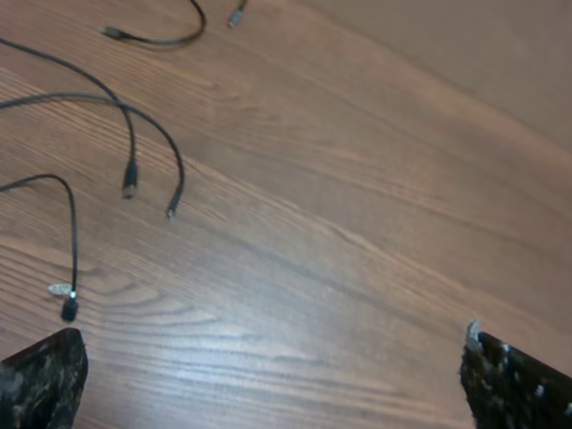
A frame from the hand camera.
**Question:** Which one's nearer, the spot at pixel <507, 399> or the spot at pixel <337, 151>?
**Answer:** spot at pixel <507, 399>

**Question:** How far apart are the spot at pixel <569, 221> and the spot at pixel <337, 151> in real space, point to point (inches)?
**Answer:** 17.0

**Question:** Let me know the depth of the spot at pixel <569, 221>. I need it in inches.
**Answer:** 25.8

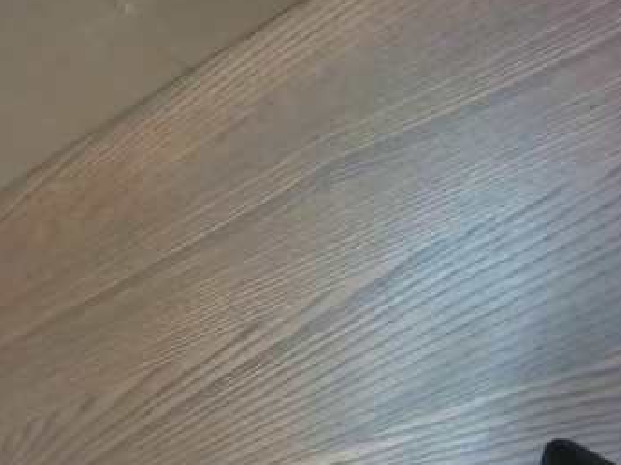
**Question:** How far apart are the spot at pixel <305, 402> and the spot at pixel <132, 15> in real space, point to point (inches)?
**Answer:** 14.1

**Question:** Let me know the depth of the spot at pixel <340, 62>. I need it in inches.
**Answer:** 21.0

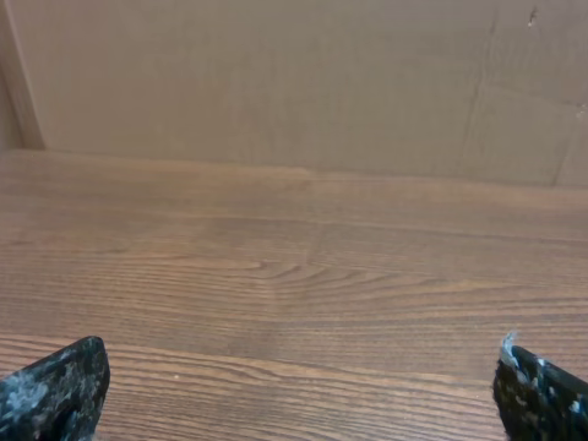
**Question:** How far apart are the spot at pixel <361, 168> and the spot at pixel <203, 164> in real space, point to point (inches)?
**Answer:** 9.8

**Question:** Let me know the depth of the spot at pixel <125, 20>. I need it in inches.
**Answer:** 22.2

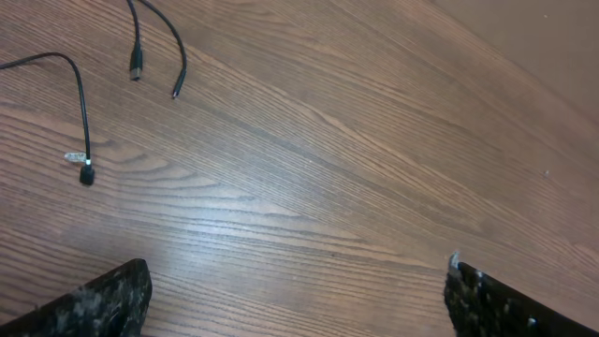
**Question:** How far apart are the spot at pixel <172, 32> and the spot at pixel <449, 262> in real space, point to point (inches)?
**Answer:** 21.9

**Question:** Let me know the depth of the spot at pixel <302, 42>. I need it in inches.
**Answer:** 19.2

